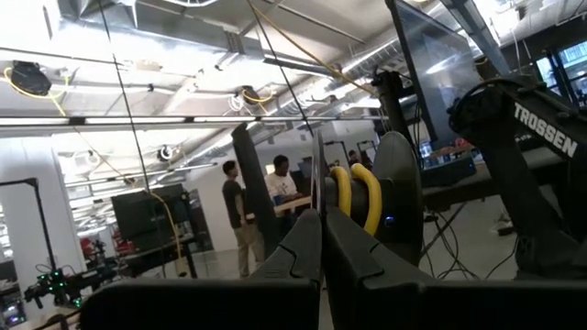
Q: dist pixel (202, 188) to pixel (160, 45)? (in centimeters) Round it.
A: Roughly 276cm.
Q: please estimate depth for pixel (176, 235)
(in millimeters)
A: Roughly 2412mm.
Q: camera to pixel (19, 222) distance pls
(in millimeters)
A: Roughly 3160mm.
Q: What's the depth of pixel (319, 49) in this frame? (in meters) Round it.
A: Roughly 4.32m.
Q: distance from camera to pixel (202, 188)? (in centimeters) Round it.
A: Roughly 507cm.
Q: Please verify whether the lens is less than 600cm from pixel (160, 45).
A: Yes.
